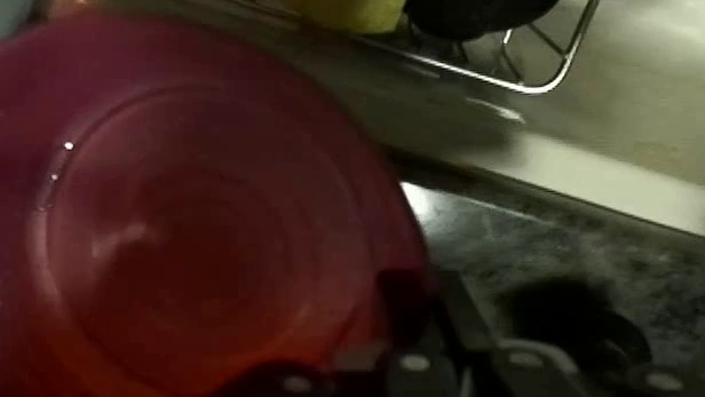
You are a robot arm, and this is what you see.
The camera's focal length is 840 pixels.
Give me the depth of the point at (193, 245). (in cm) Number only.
19.9

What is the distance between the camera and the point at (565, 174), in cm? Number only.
32.2

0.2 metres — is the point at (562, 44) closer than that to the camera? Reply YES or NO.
NO

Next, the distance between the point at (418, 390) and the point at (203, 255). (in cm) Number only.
9.5

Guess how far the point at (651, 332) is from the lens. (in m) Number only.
0.310

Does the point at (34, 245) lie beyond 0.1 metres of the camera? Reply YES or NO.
YES

